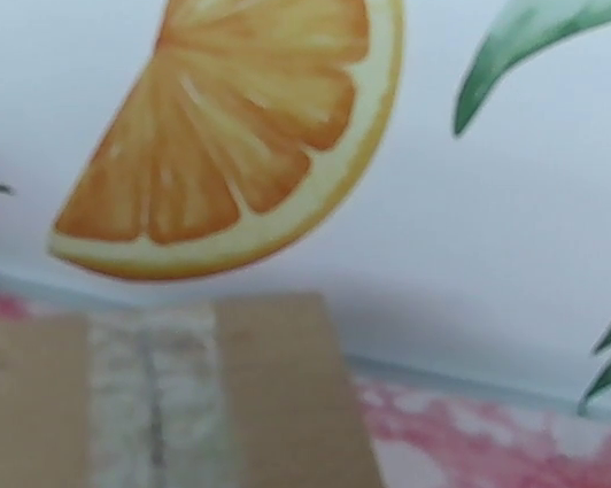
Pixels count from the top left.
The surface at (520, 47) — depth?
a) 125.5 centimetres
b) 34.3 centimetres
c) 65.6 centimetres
b

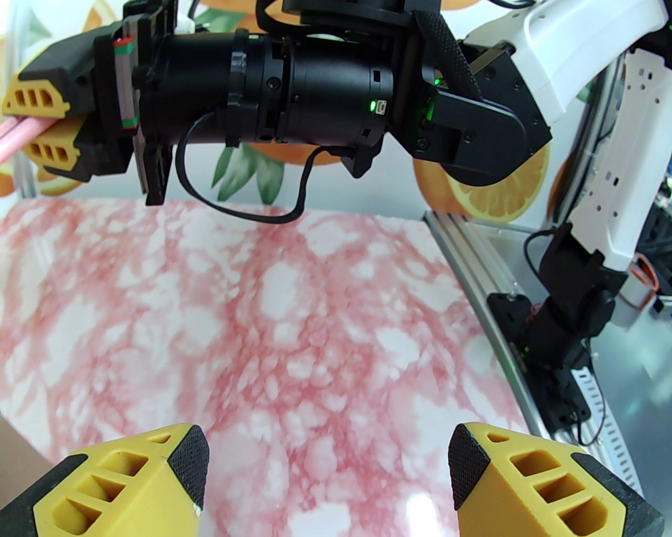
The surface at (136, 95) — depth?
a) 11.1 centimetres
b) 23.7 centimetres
a

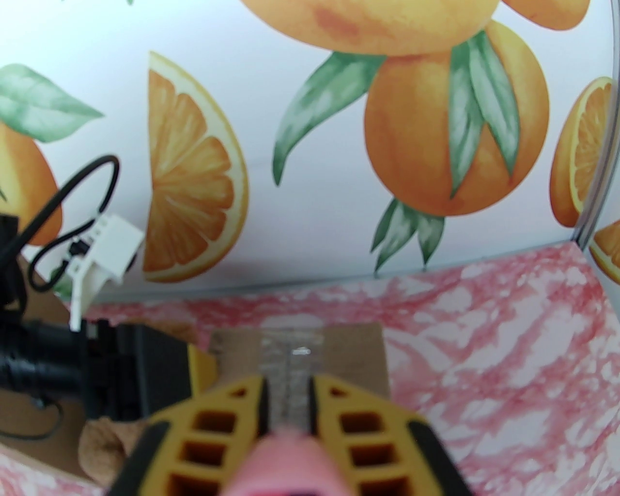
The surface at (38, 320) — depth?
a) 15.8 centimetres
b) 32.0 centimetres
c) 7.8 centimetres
a

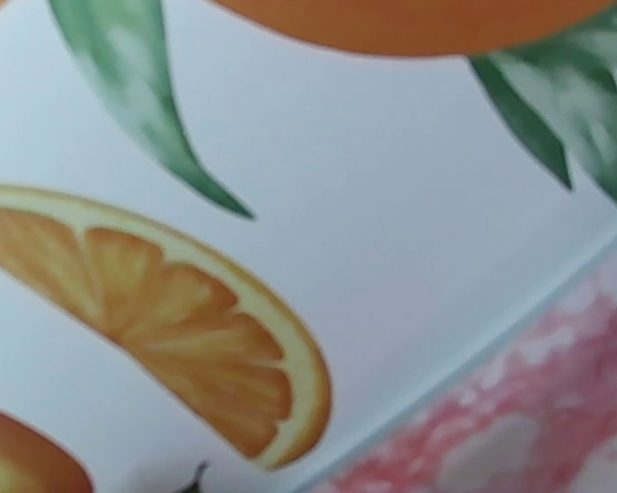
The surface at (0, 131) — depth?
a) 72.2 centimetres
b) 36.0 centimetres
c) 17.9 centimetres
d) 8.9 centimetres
b

